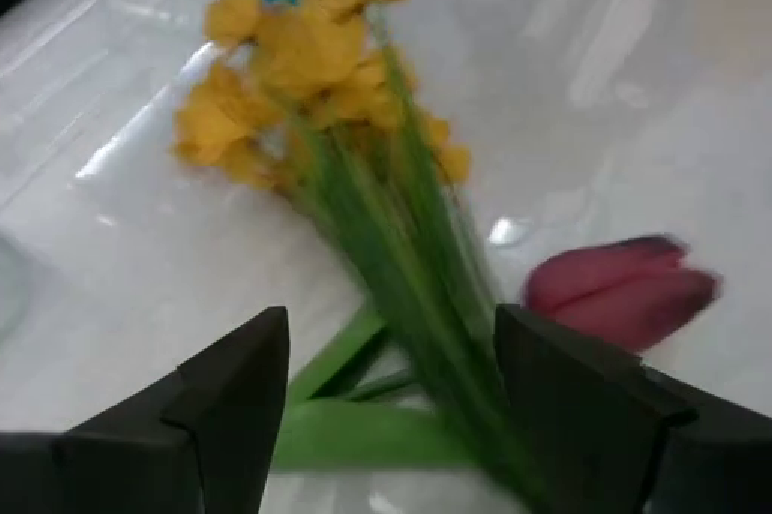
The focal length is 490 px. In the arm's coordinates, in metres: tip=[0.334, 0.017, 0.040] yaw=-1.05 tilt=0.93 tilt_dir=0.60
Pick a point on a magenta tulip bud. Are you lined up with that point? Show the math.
Magenta tulip bud: pixel (618, 288)
Where the gripper would land if it went straight down: (394, 387)
Error right in the image ≈ 0.060 m
Error up in the image ≈ 0.015 m
Image right, in the arm's axes = (cos(yaw), sin(yaw)) = (cos(-1.05), sin(-1.05)) = (0.498, -0.867)
Image up, in the arm's axes = (-sin(yaw), cos(yaw)) = (0.867, 0.498)
Move = error right · image right + error up · image up = 0.060 · (0.498, -0.867) + 0.015 · (0.867, 0.498) = (0.043, -0.045) m
Target = tip + move = (0.334, 0.017) + (0.043, -0.045) = (0.377, -0.028) m
Length of the move = √(0.043² + (-0.045)²) = 0.062 m
Lined up (within 0.02 m)? 0.062 ≥ 0.02, so no
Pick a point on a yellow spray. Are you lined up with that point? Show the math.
Yellow spray: pixel (296, 65)
Where the gripper would land if it went straight down: (394, 387)
Error right in the image ≈ -0.026 m
Error up in the image ≈ 0.096 m
Image right, in the arm's axes = (cos(yaw), sin(yaw)) = (cos(-1.05), sin(-1.05)) = (0.498, -0.867)
Image up, in the arm's axes = (-sin(yaw), cos(yaw)) = (0.867, 0.498)
Move = error right · image right + error up · image up = -0.026 · (0.498, -0.867) + 0.096 · (0.867, 0.498) = (0.070, 0.070) m
Target = tip + move = (0.334, 0.017) + (0.070, 0.070) = (0.404, 0.087) m
Length of the move = √(0.070² + 0.070²) = 0.099 m
Lined up (within 0.02 m)? 0.099 ≥ 0.02, so no
